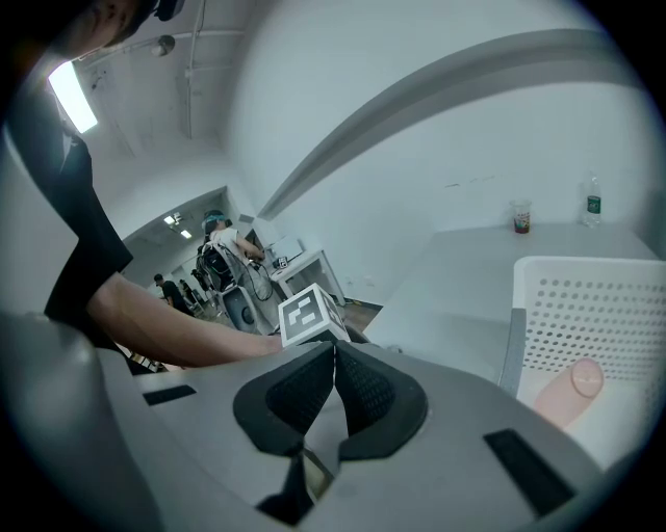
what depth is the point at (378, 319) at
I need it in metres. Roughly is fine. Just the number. 0.44
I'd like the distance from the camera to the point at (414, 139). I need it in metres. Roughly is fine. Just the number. 0.60
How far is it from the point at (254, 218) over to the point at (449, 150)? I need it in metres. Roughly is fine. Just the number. 2.37
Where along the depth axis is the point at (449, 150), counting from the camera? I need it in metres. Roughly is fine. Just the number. 0.52
